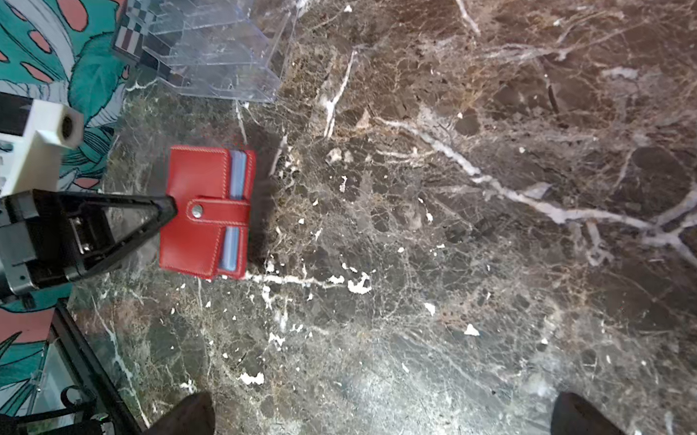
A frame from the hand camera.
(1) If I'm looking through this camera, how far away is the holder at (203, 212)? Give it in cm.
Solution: That's 30.2 cm.
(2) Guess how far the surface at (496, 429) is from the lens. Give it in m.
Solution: It's 0.178 m away.
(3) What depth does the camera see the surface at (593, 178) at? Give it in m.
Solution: Close to 0.165 m.
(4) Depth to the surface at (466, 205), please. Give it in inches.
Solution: I'd say 8.1 in.
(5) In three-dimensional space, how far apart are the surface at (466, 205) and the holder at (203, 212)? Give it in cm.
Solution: Looks like 21.8 cm.
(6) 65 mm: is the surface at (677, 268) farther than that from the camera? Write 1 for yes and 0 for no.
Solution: 1
